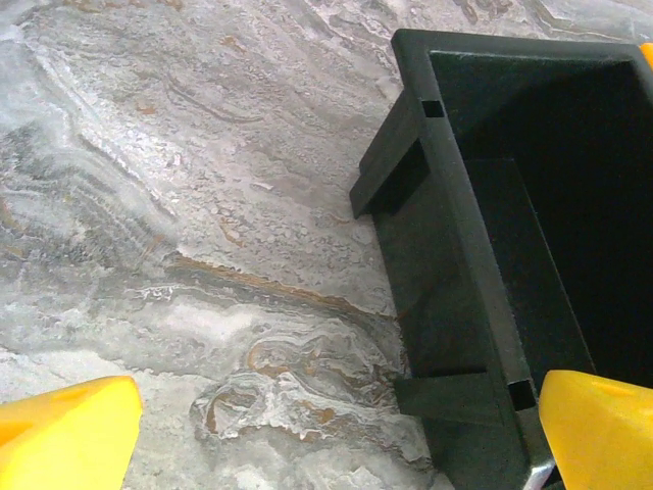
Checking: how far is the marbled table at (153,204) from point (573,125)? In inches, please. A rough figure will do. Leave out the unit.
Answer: 8
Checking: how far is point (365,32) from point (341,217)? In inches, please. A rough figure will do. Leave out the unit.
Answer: 5
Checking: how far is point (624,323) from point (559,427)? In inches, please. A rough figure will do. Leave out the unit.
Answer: 5
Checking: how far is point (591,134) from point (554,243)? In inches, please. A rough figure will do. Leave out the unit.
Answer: 2
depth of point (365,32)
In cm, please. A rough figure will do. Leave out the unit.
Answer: 25
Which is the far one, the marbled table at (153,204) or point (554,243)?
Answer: point (554,243)
